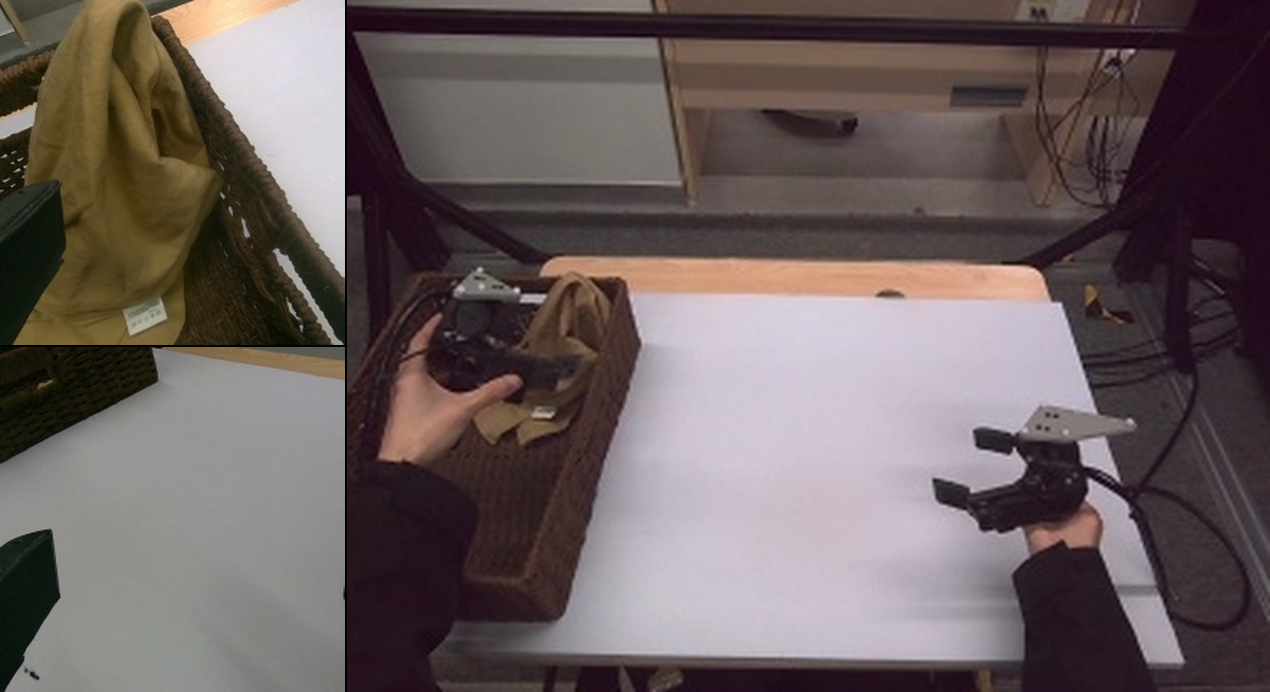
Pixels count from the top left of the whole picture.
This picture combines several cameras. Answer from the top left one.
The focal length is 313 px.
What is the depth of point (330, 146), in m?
0.286
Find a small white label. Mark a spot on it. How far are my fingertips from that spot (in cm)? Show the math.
Where the fingertips would meet: pixel (201, 193), depth: about 11.4 cm
Small white label: pixel (144, 316), depth: about 19.4 cm
Forward = object depth - fingertip depth = 19.4 - 11.4 = 8.0 cm
Right of the fingertips: about -2.8 cm
Down from the fingertips: about 8.3 cm
Total distance = sqrt(forward^2 + right^2 + down^2) = sqrt(8.0^2 + (-2.8)^2 + 8.3^2) = 11.9 cm
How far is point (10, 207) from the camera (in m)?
0.075
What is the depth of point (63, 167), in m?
0.143
